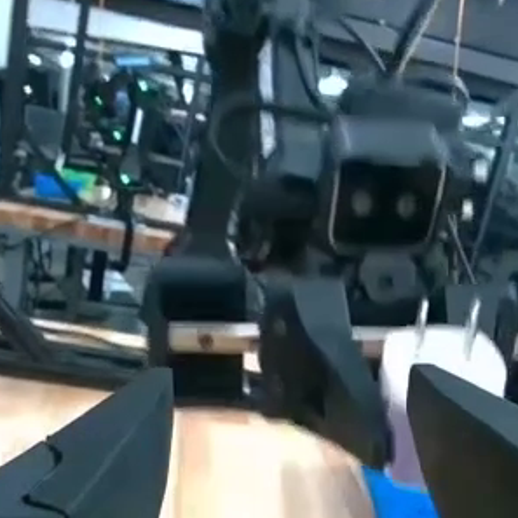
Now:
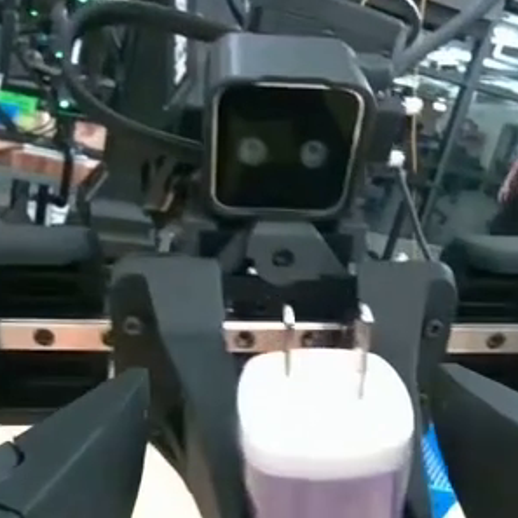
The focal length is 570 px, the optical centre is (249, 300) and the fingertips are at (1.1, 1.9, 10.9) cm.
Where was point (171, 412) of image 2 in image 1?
[310, 393]
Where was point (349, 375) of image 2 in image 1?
[460, 339]
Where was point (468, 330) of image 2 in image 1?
out of view
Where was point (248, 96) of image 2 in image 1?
[358, 166]
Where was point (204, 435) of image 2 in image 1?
[348, 392]
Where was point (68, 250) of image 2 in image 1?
[225, 275]
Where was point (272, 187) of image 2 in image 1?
[376, 229]
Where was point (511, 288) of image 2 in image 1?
out of view
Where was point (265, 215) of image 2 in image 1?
[372, 250]
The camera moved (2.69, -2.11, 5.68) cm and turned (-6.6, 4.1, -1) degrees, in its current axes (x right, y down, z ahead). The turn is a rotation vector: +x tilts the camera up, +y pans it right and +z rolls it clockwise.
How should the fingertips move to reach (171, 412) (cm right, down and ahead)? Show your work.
In image 1: (310, 393)
Lens distortion: small
Corrected for the turn = (310, 393) rotated by (6.6, -4.1, 1) degrees = (267, 327)
Shift in x = 267 − 171 = 96 px
Pixels from centre = 267 − 249 = 18 px
Depth = (focal length × move right − pixels from centre × move ahead) ÷ shift = (570 × 2.69 − 18 × 5.68) ÷ 96 = (1533.3 − 102.24) ÷ 96 = 1431.06 ÷ 96 = 14.9 cm
Right of the camera = (x − centre x) × depth ÷ focal length = (171 − 249) × 14.9 ÷ 570 = -2.0 cm
Down from the camera = (y − centre y) × depth ÷ focal length = (412 − 300) × 14.9 ÷ 570 = 2.9 cm
Offset = (right, down, depth) − fingertips = (-2.0, 2.9, 14.9) − (1.1, 1.9, 10.9) = (-3.1, 1.0, 4.0) cm
Between the fingers? no
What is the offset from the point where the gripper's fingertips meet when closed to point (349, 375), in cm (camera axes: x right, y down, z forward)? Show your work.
In image 1: (460, 339)
Lens distortion: small
Corrected for the turn = (460, 339) rotated by (6.6, -4.1, 1) degrees = (414, 276)
Shift in y = 276 − 375 = -99 px
Pixels from centre = 276 − 300 = -24 px
Depth = (focal length × move down − pixels from centre × move ahead) ÷ shift = (570 × (-2.11) − (-24) × 5.68) ÷ (-99) = (-1202.7 − (-136.32)) ÷ (-99) = -1066.38 ÷ (-99) = 10.8 cm
Right of the camera = (x − centre x) × depth ÷ focal length = (349 − 249) × 10.8 ÷ 570 = 1.9 cm
Down from the camera = (y − centre y) × depth ÷ focal length = (375 − 300) × 10.8 ÷ 570 = 1.4 cm
Offset = (right, down, depth) − fingertips = (1.9, 1.4, 10.8) − (1.1, 1.9, 10.9) = (0.8, -0.5, -0.1) cm
Between the fingers? yes
